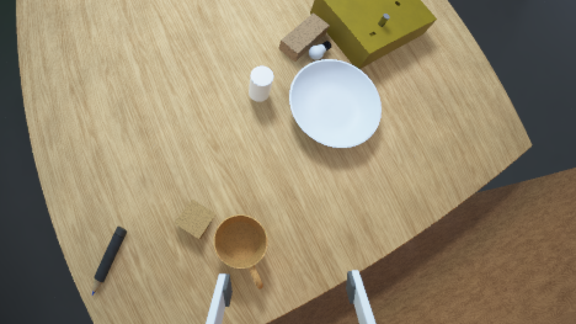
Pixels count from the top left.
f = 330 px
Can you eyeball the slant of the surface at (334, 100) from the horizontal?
0°.
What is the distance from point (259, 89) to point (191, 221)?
23.2 centimeters.
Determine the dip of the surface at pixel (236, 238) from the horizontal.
0°.
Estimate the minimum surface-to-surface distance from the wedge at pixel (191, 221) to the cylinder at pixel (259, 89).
19.8 centimeters.
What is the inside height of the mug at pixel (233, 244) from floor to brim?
5.6 centimeters.
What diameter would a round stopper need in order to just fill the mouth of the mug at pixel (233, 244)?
7.3 centimeters.
